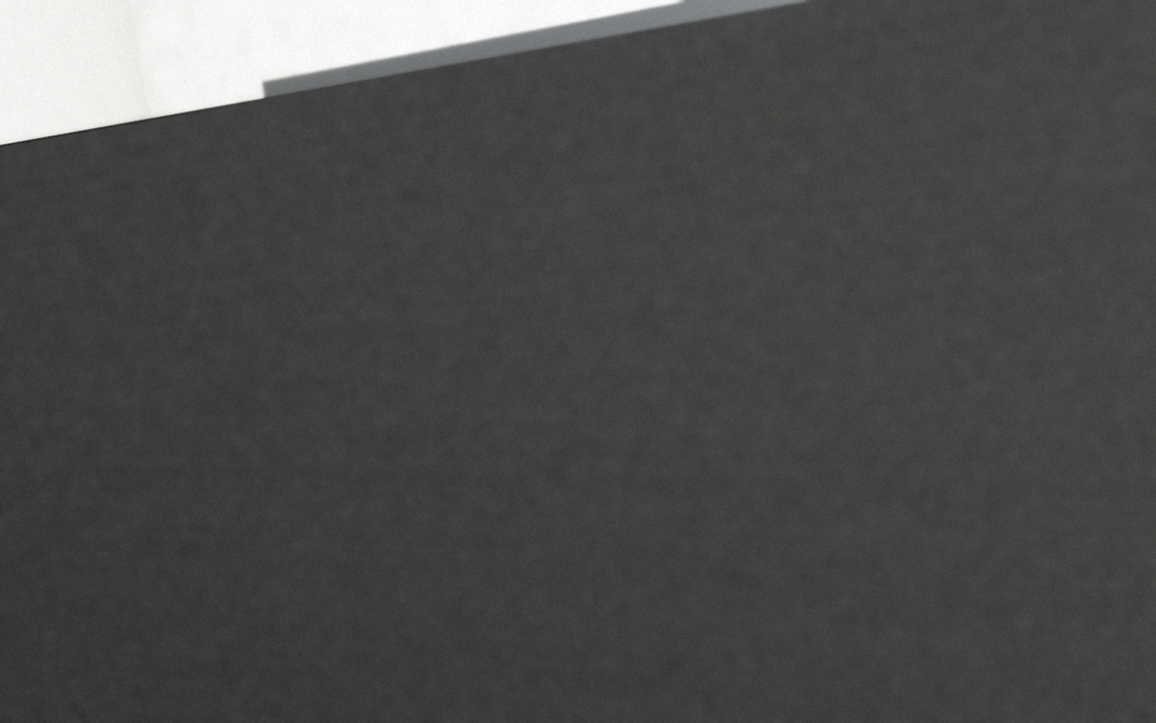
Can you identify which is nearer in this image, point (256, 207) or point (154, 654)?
point (256, 207)

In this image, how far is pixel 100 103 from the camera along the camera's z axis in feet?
10.83

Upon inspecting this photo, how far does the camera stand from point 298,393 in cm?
18.6

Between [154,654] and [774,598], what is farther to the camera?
[154,654]

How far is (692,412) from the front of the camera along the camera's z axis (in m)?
0.15

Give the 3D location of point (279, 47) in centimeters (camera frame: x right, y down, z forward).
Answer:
(-64.5, -67.8, 325.2)

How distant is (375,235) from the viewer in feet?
0.57

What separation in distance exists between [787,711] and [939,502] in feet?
0.10

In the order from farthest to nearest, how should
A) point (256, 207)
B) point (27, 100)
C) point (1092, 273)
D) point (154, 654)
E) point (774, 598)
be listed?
point (27, 100) > point (154, 654) > point (256, 207) > point (774, 598) > point (1092, 273)

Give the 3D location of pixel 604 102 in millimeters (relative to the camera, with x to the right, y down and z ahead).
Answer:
(3, -26, 154)

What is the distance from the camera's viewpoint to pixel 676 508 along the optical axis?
15.9 centimetres

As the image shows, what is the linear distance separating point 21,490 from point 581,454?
99 millimetres

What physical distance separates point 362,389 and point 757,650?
2.23 inches

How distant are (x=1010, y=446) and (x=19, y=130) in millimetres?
3220

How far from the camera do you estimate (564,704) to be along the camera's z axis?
0.566 feet

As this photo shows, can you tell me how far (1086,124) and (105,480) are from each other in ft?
0.46

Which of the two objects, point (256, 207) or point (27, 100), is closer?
point (256, 207)

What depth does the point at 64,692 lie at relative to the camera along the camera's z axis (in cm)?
22.4

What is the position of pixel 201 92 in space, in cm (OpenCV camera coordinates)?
(-84.1, -60.0, 336.5)

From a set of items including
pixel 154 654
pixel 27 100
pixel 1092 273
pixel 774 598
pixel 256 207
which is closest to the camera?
pixel 1092 273

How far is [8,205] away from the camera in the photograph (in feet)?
0.69

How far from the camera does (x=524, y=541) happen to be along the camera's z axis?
6.73 inches

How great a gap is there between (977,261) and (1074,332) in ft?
0.04
